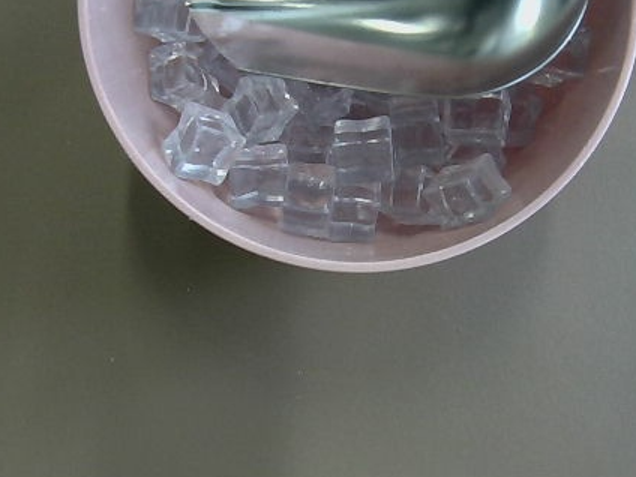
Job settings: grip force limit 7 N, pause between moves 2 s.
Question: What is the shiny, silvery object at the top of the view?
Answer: A metal scoop

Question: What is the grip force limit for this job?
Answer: The grip force limit is 7 N.

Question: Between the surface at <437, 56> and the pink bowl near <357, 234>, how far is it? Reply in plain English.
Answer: Straight-line distance, the pink bowl near <357, 234> to the surface at <437, 56>: 8.1 centimetres.

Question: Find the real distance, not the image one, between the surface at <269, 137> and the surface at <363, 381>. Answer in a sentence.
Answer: The estimated distance from the surface at <363, 381> to the surface at <269, 137> is 12.6 centimetres.

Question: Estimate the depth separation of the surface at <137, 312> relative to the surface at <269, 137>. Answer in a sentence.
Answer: Relative to the camera, the surface at <137, 312> is deeper than the surface at <269, 137> by 5.2 centimetres.

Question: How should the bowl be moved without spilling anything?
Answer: Keep it level and move it slowly, since it holds loose cubes and a scoop that could slide out.

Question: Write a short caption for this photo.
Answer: A pink bowl of clear cubes with a shiny metal scoop resting on top, seen from above.

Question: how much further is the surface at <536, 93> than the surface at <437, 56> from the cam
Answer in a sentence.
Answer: The depth of the surface at <536, 93> exceeds that of the surface at <437, 56> by 4.6 centimetres.

